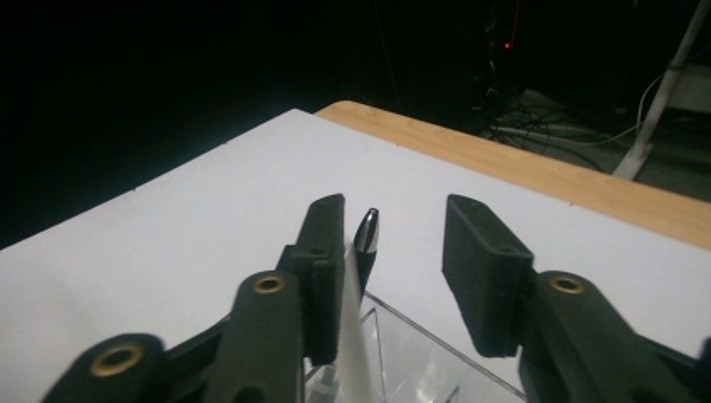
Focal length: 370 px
* **the spot at [581, 148]/the spot at [537, 229] closer to camera:** spot at [537, 229]
* **lens-to-spot at [648, 173] distance (cm):** 146
* **the spot at [186, 195]/the spot at [480, 94] farther from lens:** spot at [480, 94]
* **lens-to-spot at [576, 160] distance (cm):** 157
* **measured depth of the spot at [217, 155] (cm):** 48
* **the spot at [576, 160] / the spot at [581, 148] distance (cm):** 11
